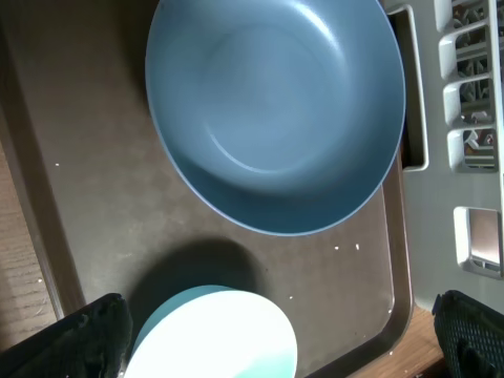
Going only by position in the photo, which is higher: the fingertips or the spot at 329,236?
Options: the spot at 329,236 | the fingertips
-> the spot at 329,236
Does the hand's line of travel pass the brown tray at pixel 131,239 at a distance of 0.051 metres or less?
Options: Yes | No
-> No
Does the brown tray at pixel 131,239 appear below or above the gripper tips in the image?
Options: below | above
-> above
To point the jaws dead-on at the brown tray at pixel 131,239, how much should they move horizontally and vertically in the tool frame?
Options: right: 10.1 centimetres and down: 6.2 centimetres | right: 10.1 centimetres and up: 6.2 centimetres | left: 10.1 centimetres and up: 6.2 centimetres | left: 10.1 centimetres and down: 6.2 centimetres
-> left: 10.1 centimetres and down: 6.2 centimetres
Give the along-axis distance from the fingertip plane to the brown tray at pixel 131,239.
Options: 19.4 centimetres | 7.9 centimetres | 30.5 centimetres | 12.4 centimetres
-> 12.4 centimetres
